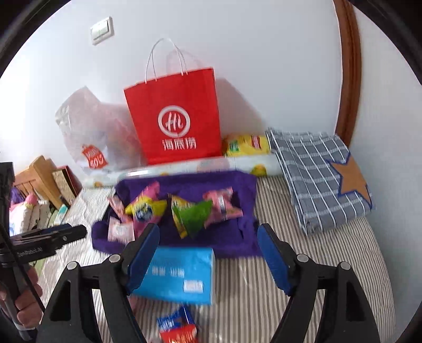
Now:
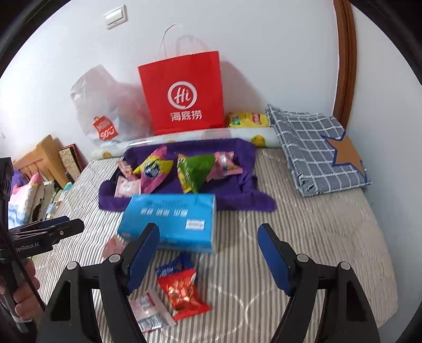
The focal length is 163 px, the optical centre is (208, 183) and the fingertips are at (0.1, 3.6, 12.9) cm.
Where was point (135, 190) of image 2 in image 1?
[128, 235]
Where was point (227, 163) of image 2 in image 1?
[225, 207]
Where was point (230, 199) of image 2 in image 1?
[230, 249]
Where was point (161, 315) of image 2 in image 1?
out of view
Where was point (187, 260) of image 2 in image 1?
[188, 314]
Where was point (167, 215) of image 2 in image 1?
[164, 275]
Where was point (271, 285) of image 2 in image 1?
[271, 330]
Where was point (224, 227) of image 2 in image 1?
[223, 276]
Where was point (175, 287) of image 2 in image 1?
[177, 340]
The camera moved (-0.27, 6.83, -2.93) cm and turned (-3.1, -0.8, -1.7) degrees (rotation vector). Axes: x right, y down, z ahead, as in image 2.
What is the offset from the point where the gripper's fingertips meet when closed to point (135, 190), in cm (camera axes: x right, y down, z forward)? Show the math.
Match in image 1: (128, 235)
Lens distortion: too large to triangulate
Depth ≈ 33.1 cm
Right of the camera ≈ -16.0 cm
Down from the camera ≈ 1.6 cm
From the fingertips = (right, down, depth) - fingertips = (-16.0, 1.6, 33.1) - (0.1, 3.6, 12.9) = (-16.1, -2.0, 20.2) cm
Between the fingers? no
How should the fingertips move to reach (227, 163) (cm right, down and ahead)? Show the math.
Match in image 1: (225, 207)
Lens distortion: small
Corrected for the turn = (225, 207) rotated by (3.1, 0.8, 1.7) degrees = (227, 199)
Parallax in y = 199 - 163 = 36 px
Pixels from centre = 199 - 183 = 16 px
Depth = (focal length × move down - pixels from centre × move ahead) / parallax = (163 × 6.83 - 16 × (-2.93)) / 36 = (1113.29 - (-46.88)) / 36 = 1160.17 / 36 = 32.2 cm
Right of the camera = (x - centre x) × depth / focal length = (227 - 208) × 32.2 / 163 = 3.8 cm
Down from the camera = (y - centre y) × depth / focal length = (163 - 183) × 32.2 / 163 = -4.0 cm
From the fingertips = (right, down, depth) - fingertips = (3.8, -4.0, 32.2) - (0.1, 3.6, 12.9) = (3.7, -7.6, 19.3) cm
Between the fingers? no
